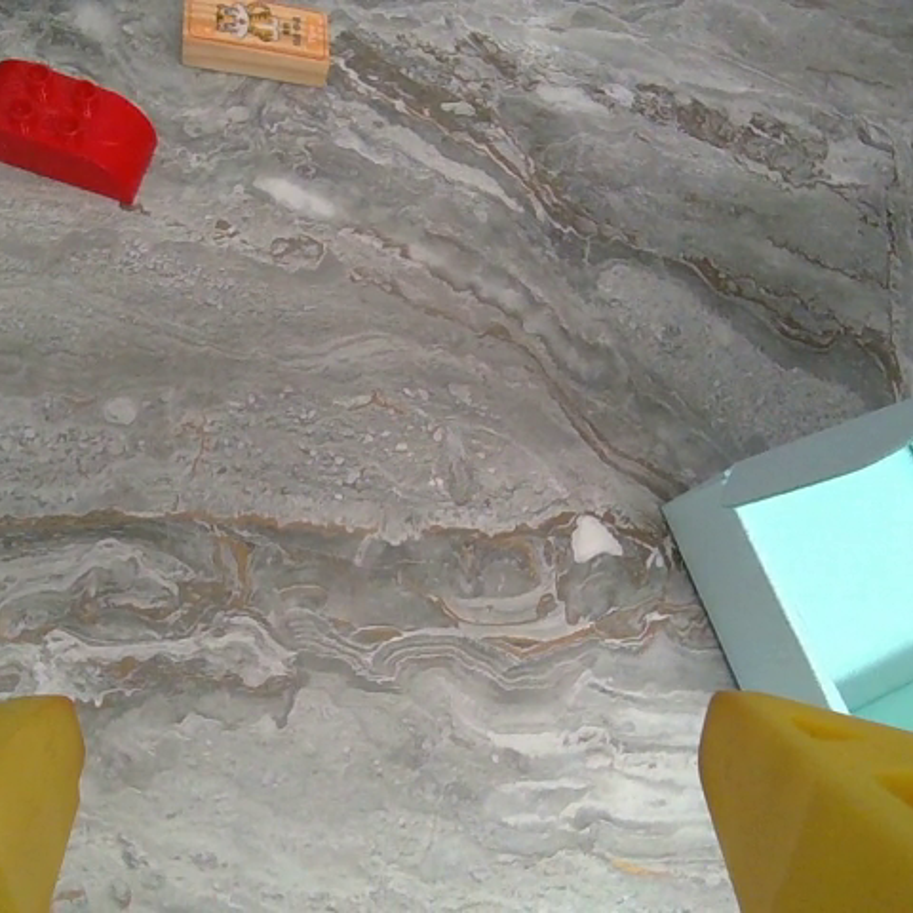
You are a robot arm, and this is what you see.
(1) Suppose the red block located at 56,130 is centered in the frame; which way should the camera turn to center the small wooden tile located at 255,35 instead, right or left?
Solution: Right.
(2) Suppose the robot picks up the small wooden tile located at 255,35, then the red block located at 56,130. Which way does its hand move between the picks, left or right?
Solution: Left.
